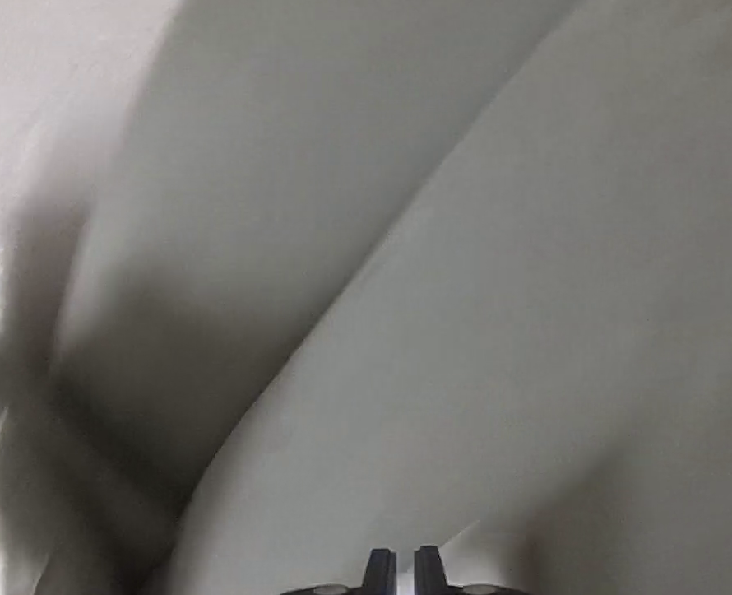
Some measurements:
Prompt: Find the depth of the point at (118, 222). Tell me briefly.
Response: About 25.2 in from the camera.

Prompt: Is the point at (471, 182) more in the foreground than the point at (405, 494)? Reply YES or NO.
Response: NO

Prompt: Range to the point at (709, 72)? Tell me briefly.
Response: Roughly 7.9 in from the viewpoint.

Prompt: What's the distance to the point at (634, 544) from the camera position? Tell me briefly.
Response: Roughly 5.3 in.

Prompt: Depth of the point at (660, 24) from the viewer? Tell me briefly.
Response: Maybe 9.6 in.

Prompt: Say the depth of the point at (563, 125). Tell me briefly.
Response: Roughly 11.1 in.

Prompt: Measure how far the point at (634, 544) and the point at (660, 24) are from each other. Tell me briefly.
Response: roughly 9.2 in

